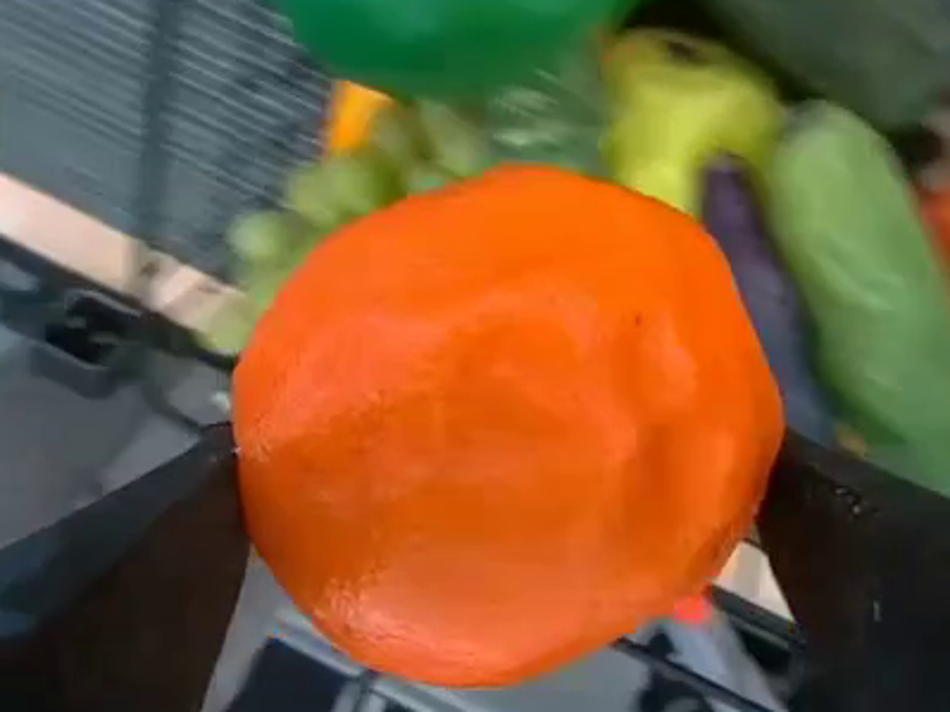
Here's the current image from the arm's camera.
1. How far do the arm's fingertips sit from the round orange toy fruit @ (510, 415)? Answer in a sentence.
Right now, the round orange toy fruit @ (510, 415) is 2.8 centimeters from the gripper tips.
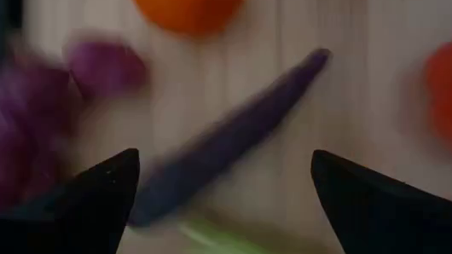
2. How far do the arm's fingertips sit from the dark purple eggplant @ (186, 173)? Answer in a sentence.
Right now, the dark purple eggplant @ (186, 173) is 6.3 centimeters from the gripper tips.
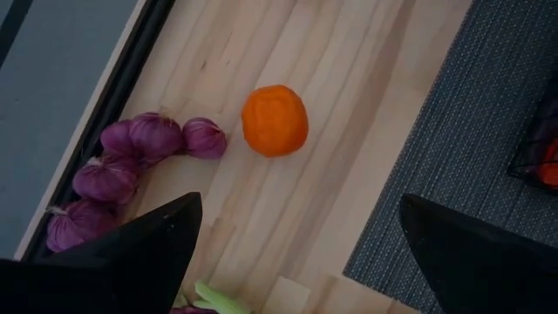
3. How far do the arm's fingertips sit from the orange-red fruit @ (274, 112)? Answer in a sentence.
Right now, the orange-red fruit @ (274, 112) is 17.1 centimeters from the gripper tips.
